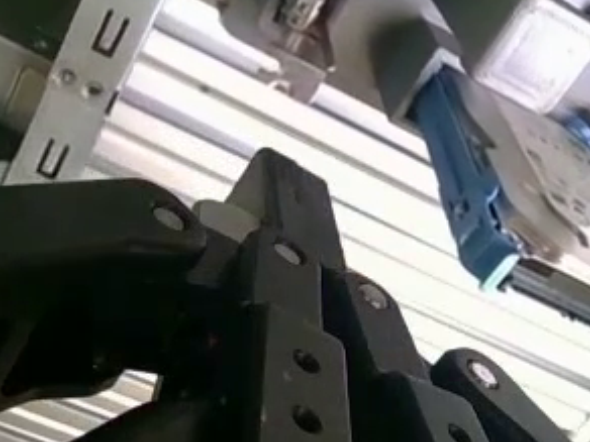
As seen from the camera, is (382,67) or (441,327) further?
(441,327)

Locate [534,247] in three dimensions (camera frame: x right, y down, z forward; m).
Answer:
(0.072, 0.008, 0.245)

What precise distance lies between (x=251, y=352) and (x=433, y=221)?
34.0 cm

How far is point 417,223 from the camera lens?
1.372 ft

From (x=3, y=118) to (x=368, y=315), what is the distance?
0.444 feet

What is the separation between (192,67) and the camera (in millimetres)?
368

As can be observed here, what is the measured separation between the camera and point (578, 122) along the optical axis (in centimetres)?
37.7

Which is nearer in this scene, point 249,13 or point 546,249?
point 546,249

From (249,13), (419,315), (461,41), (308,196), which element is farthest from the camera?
(419,315)

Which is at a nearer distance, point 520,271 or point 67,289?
point 67,289

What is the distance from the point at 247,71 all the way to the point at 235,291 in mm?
275

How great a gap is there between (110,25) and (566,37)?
0.399 feet

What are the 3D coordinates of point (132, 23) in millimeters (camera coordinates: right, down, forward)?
(-38, -46, 183)

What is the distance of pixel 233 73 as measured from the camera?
0.371 metres

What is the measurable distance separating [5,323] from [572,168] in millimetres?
278

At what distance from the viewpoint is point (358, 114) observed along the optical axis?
384 mm

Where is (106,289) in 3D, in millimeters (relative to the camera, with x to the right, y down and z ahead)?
(-24, 9, 101)

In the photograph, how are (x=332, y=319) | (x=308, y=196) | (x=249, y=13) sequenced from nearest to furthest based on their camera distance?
(x=332, y=319) < (x=308, y=196) < (x=249, y=13)

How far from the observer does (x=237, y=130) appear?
15.20 inches

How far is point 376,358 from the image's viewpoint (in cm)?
10.6

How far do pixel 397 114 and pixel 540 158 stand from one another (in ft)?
0.201

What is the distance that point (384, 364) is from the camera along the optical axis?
0.106 metres

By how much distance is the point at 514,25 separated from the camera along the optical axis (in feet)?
0.710
